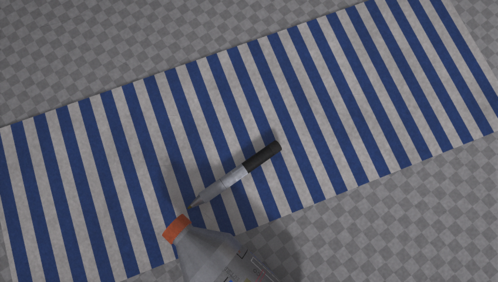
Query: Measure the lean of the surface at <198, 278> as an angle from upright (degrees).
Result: ~67°
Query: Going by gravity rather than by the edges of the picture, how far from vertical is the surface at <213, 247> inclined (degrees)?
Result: ~47°
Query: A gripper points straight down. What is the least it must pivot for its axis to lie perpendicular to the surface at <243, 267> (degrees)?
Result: ~40°
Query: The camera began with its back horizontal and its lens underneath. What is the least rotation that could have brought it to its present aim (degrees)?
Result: ~12°
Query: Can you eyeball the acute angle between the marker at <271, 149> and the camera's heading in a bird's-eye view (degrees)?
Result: ~54°
